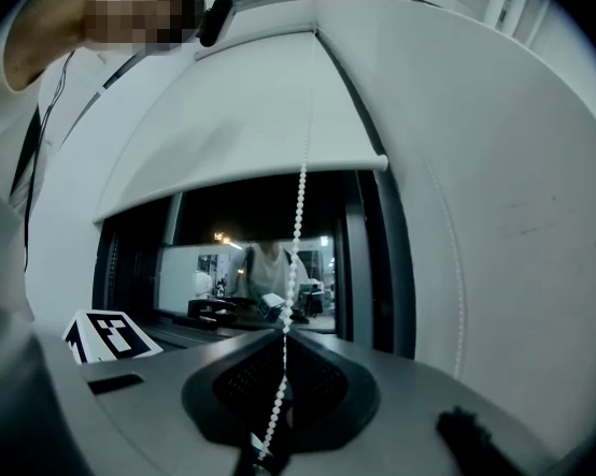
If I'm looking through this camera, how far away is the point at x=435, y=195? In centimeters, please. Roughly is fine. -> 15 cm
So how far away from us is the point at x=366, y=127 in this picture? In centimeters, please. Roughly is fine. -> 28 cm
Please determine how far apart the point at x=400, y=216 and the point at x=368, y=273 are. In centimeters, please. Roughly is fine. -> 10 cm
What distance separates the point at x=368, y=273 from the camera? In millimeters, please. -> 241 mm
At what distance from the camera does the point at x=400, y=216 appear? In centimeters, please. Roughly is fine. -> 22 cm
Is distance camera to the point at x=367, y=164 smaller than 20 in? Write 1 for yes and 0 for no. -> 1
